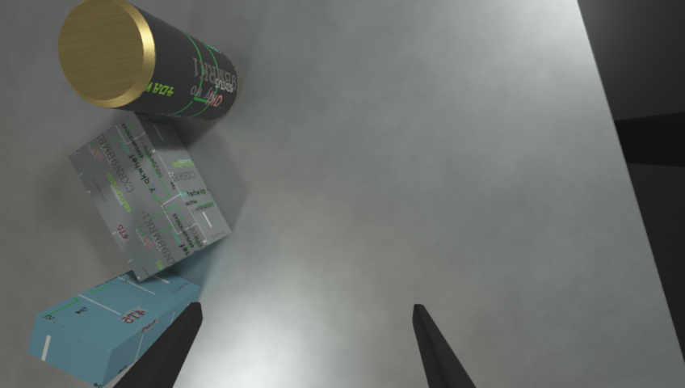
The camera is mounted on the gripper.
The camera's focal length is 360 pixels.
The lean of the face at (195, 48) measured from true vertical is 0°.
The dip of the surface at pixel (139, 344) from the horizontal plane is 90°.
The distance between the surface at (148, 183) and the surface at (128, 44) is 13 cm.
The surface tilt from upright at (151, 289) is 0°.
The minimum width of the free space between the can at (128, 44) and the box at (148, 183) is 2 cm.
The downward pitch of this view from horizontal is 78°.
